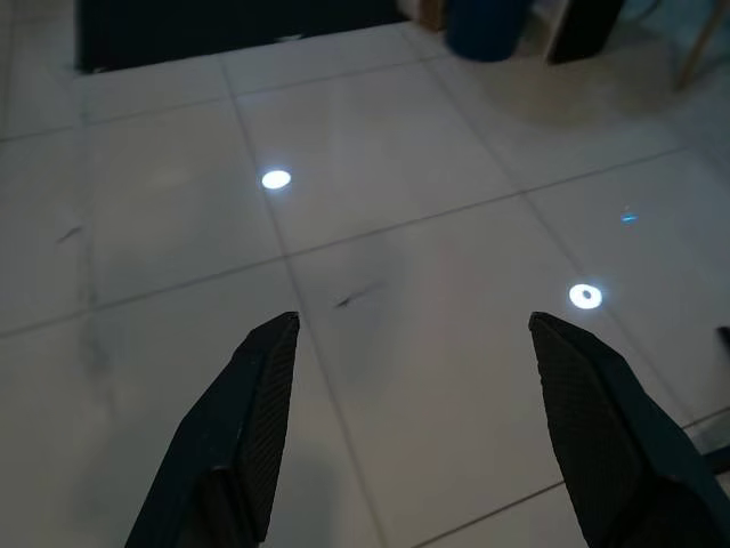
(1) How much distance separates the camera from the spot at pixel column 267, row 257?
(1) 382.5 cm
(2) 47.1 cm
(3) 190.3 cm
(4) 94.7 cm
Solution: 4
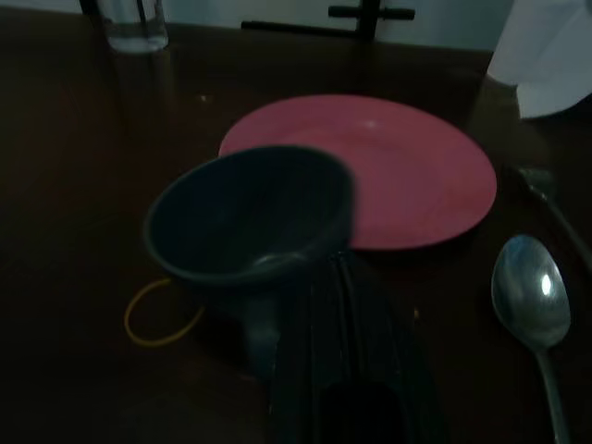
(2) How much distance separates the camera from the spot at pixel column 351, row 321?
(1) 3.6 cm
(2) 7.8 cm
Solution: 2
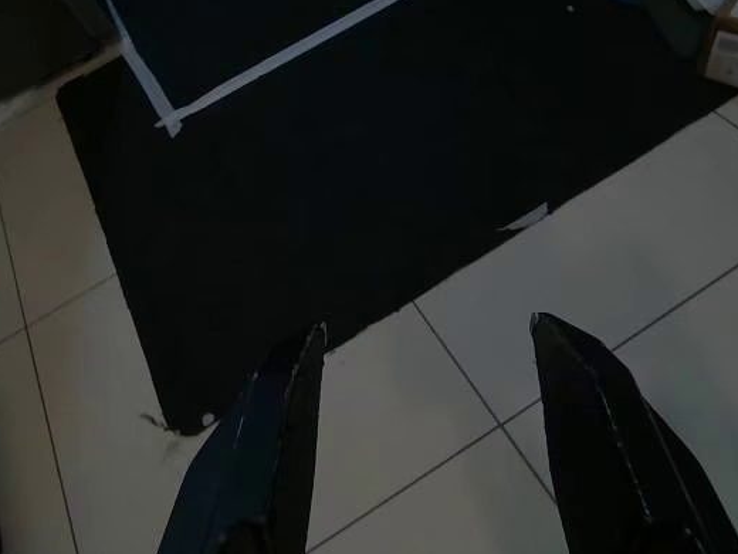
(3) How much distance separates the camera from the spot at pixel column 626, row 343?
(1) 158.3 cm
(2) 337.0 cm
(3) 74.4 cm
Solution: 3
